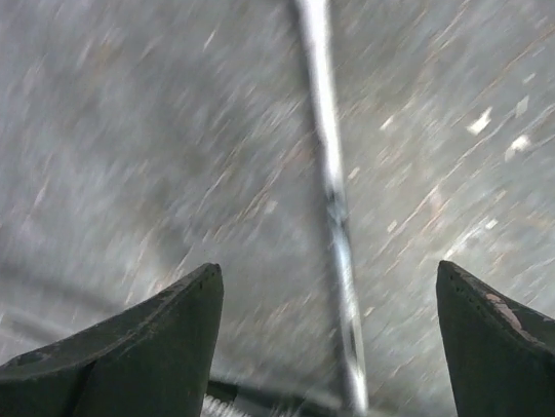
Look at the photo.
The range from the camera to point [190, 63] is 18.2 centimetres.
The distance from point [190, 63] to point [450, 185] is 12.8 centimetres.
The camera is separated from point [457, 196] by 20.7 centimetres.
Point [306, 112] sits 19.1 centimetres from the camera.
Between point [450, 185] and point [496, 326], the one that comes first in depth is point [496, 326].
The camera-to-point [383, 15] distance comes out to 18.4 centimetres.
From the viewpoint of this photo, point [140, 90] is 18.4 centimetres away.
